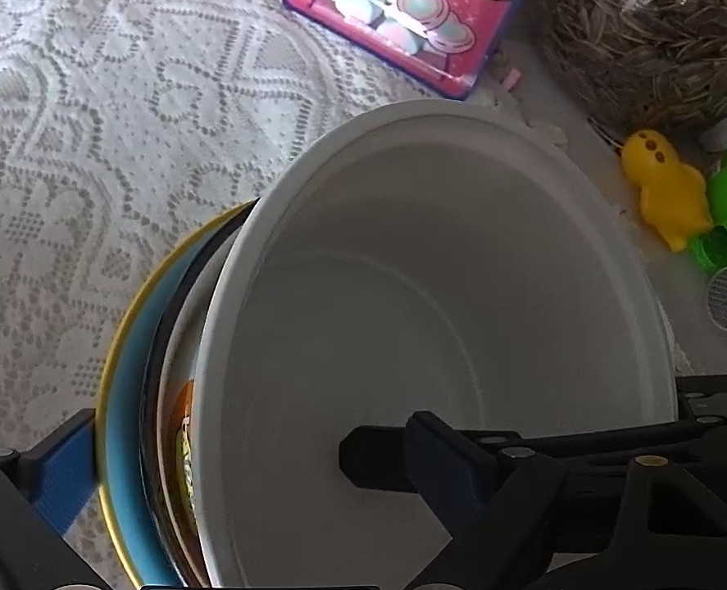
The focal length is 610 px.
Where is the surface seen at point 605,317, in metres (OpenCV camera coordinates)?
(0.071, 0.007, 0.169)

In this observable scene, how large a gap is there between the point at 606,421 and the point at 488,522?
0.344ft

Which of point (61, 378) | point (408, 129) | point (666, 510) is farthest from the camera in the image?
point (61, 378)

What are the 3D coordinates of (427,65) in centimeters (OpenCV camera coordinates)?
(3.8, -12.5, 32.1)

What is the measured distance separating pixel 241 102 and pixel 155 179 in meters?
0.063

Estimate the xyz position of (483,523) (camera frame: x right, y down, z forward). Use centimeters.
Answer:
(1.8, 3.2, 8.1)

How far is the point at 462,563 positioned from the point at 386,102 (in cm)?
27.1

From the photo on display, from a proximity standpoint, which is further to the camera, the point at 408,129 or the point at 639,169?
the point at 639,169

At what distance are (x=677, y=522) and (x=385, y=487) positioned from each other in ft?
0.280

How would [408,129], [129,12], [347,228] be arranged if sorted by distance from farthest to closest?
[129,12] → [347,228] → [408,129]

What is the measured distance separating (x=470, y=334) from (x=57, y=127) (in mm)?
213

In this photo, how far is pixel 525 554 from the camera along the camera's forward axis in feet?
0.251

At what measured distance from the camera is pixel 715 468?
116 mm

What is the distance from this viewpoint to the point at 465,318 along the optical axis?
0.610ft

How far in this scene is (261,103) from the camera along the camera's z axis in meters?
0.293

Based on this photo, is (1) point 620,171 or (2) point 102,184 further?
(1) point 620,171

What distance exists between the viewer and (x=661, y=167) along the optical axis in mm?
314

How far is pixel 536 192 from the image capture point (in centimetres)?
16.0

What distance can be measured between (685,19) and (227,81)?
9.70 inches

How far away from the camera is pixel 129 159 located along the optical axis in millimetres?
264

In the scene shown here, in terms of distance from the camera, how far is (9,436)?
8.09 inches

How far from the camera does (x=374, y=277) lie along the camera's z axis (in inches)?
6.83

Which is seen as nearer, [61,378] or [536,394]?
[536,394]
